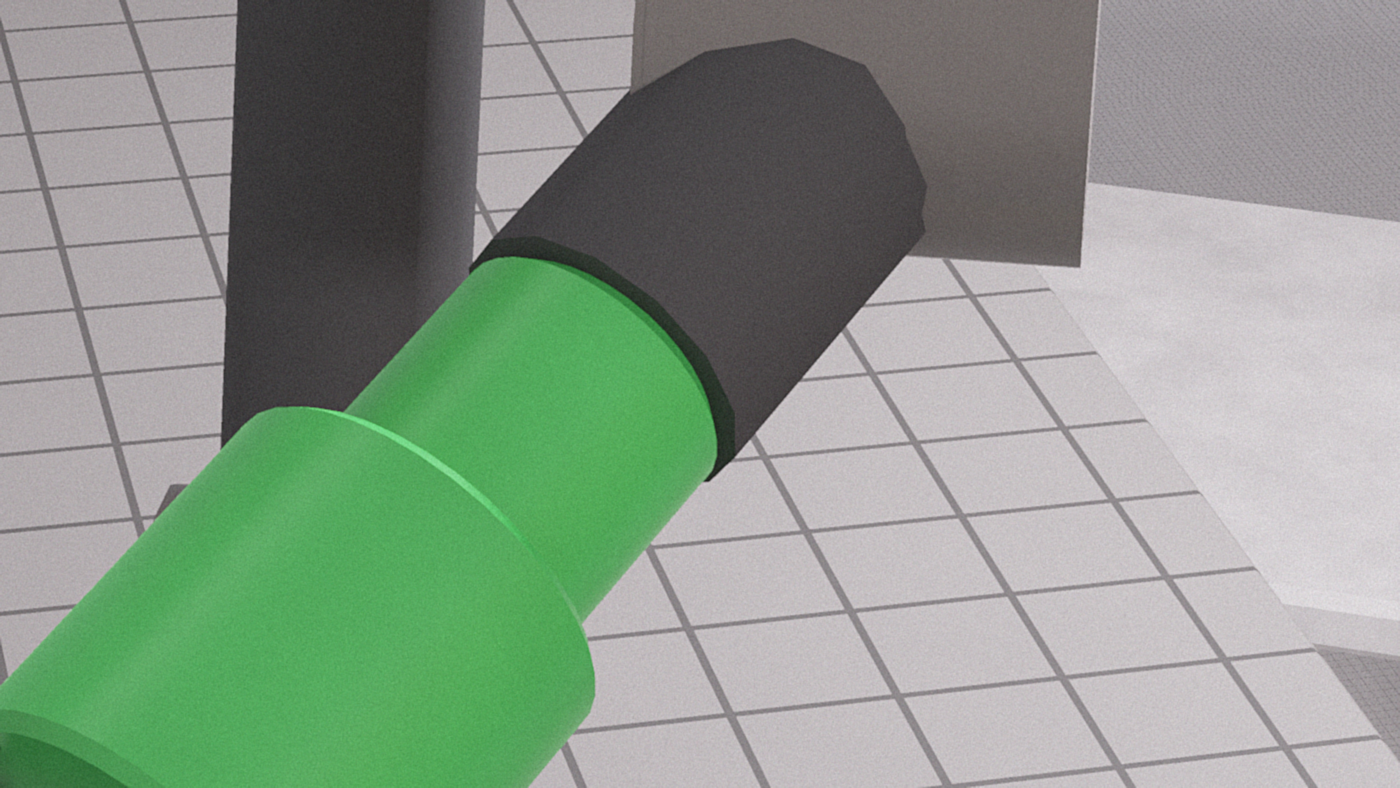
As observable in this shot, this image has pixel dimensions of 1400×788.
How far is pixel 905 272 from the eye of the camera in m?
1.348

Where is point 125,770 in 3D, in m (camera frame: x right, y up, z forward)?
(-0.071, -0.047, 0.536)

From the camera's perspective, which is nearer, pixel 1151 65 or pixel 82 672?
pixel 82 672

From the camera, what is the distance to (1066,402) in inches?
50.06

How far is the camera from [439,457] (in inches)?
22.59

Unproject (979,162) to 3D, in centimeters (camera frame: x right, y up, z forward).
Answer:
(4.0, 3.3, 61.9)

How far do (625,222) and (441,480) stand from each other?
0.176 ft

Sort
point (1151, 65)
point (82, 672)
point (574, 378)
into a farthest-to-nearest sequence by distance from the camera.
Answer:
point (1151, 65) → point (574, 378) → point (82, 672)

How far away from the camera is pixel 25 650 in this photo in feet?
3.711

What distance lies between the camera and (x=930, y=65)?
0.614 metres

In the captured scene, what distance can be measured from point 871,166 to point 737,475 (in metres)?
0.616

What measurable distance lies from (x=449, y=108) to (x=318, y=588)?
26.8 centimetres

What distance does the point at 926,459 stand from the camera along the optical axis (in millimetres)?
1238

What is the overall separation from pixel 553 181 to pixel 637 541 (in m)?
0.054

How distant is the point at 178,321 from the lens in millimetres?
1305

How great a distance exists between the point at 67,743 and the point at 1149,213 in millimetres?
1797

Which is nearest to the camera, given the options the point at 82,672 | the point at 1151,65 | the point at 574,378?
the point at 82,672

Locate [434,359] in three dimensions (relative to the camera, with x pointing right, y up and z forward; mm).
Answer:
(-36, 5, 587)

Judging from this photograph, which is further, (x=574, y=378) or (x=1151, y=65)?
(x=1151, y=65)

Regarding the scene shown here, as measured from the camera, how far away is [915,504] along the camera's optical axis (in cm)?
121.4

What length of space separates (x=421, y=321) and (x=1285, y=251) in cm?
149.8

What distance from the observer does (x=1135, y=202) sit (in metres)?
2.315
